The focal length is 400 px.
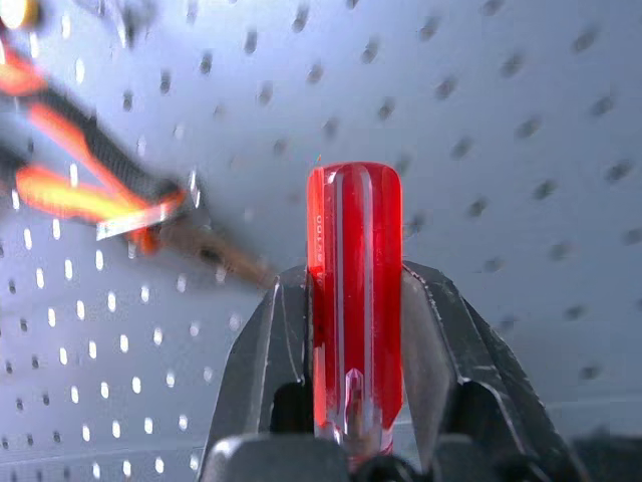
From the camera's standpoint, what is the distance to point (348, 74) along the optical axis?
165 millimetres

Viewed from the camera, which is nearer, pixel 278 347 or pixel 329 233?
pixel 278 347

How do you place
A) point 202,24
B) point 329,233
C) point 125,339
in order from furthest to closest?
point 125,339 > point 202,24 > point 329,233

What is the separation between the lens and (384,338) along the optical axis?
0.10 metres

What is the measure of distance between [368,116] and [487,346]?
12.2cm

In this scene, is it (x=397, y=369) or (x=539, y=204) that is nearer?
(x=397, y=369)

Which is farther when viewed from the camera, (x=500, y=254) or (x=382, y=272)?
(x=500, y=254)

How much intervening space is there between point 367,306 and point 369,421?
0.03m

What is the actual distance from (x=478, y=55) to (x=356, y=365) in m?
0.13

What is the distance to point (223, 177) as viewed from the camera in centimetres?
18.5

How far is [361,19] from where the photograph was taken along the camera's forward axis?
0.16m

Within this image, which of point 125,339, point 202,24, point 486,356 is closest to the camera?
point 486,356

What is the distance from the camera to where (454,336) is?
68 mm

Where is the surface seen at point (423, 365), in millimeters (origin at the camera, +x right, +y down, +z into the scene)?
(20, 23, 75)

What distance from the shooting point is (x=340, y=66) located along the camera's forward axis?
6.51 inches

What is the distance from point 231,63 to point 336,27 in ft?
0.16

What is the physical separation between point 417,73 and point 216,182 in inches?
3.94

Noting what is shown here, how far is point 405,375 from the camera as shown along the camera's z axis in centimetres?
9.0

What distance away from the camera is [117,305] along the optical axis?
0.21 meters

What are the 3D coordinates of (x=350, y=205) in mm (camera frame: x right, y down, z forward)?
(7, -9, 94)

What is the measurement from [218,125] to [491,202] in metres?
0.12

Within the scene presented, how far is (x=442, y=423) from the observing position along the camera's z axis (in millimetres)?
65

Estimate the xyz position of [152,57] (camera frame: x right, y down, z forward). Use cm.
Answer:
(-7.8, -8.7, 18.3)
